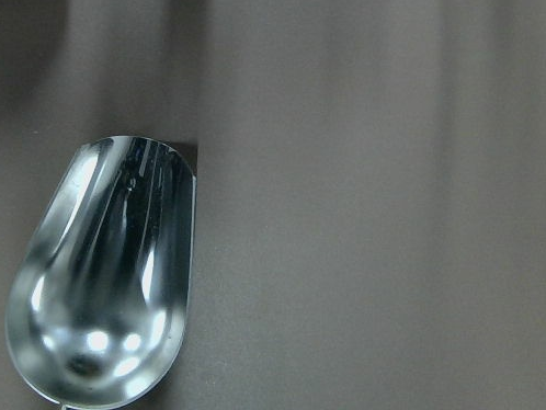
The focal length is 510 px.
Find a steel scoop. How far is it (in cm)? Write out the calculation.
Pixel: (99, 299)
Edge pixels: (22, 264), (188, 281)
Apparent size = sqrt((188 - 22)^2 + (281 - 264)^2) = 167 px
Actual size: about 9.4 cm
Distance = focal length * actual size / apparent size = 510 * 9.4 / 167 = 28.7 cm
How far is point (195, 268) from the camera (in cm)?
31.4
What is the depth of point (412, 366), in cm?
31.8
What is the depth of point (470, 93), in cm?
30.7
